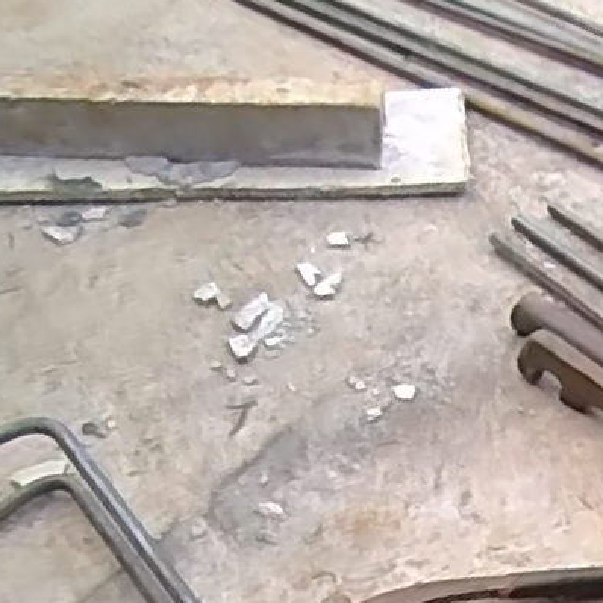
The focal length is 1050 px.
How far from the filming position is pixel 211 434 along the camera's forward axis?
0.648 m

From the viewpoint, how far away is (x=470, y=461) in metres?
0.615

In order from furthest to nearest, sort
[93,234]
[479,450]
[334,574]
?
[93,234] > [479,450] > [334,574]

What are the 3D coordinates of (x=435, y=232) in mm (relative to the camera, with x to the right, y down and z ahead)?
(100, -51, 783)

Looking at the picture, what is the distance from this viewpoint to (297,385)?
0.675 m

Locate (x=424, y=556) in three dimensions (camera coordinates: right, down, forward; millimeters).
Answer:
(68, 141, 568)

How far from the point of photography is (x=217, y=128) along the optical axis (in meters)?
0.834

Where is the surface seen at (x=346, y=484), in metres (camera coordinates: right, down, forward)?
(0.026, 0.108, 0.617)

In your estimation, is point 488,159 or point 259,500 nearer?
point 259,500

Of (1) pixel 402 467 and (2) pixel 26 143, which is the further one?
(2) pixel 26 143

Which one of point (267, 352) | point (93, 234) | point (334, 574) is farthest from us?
point (93, 234)

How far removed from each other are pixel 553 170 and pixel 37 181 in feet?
1.354

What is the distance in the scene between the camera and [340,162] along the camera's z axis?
0.828 meters

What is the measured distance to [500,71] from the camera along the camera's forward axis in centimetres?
95.0

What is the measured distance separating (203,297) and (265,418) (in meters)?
0.125

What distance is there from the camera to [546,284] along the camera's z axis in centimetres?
72.6

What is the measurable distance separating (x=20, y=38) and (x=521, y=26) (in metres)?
0.485

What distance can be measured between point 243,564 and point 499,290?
0.275m

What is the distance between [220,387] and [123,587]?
0.153 m

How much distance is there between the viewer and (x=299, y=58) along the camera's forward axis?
3.243ft

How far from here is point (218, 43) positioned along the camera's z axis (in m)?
1.039

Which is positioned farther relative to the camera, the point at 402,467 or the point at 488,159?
the point at 488,159

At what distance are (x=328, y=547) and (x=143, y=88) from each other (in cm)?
41.6
